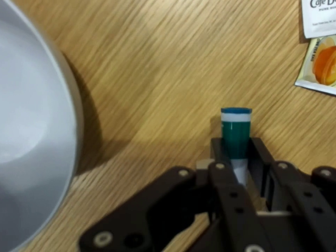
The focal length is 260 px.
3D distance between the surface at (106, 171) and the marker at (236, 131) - 0.107 meters.
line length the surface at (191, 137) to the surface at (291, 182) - 0.100 meters.
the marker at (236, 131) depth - 0.162 meters.
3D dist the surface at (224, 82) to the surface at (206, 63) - 0.020 meters.
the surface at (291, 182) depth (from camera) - 0.107 meters.
